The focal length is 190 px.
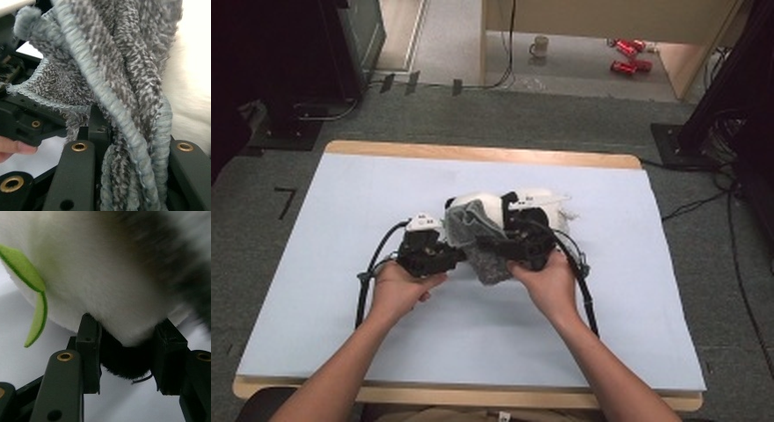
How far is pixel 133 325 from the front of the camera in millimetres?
84

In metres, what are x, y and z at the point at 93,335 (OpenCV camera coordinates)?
(-0.005, 0.008, 0.077)

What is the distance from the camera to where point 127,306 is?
8.1 centimetres

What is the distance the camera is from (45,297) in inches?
3.90

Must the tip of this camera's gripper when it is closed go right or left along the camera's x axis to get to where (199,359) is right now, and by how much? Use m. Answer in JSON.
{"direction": "right", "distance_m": 0.023}

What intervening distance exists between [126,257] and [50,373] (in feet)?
0.164

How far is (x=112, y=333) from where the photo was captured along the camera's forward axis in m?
0.089

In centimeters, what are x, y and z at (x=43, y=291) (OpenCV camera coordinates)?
(-3.1, -1.3, 9.6)

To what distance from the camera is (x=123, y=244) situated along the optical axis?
0.072 metres

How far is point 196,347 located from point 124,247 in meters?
0.164

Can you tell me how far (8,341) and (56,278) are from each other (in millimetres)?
86

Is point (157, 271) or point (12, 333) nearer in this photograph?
point (157, 271)

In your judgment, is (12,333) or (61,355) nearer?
(61,355)

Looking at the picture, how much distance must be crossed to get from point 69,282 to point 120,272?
0.025m

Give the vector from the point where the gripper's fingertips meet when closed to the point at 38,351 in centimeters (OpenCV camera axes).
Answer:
(-6.3, 2.0, 3.7)

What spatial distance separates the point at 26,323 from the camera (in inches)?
6.30

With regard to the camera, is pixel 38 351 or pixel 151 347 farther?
pixel 38 351

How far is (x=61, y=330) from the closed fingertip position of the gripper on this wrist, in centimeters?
7.1

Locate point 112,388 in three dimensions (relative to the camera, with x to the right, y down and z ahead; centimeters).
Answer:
(0.5, 5.7, 14.9)

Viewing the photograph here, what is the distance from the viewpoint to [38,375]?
14.0 cm

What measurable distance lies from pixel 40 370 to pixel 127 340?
8.6 centimetres

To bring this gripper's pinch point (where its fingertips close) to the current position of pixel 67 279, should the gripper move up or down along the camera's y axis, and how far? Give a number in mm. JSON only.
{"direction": "up", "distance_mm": 25}

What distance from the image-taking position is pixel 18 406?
0.061m

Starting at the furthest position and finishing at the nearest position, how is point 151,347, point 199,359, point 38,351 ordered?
point 38,351 > point 151,347 > point 199,359

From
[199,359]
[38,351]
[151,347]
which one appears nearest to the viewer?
[199,359]

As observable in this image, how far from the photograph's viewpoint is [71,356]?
70 millimetres

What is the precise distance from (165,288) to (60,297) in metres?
0.052
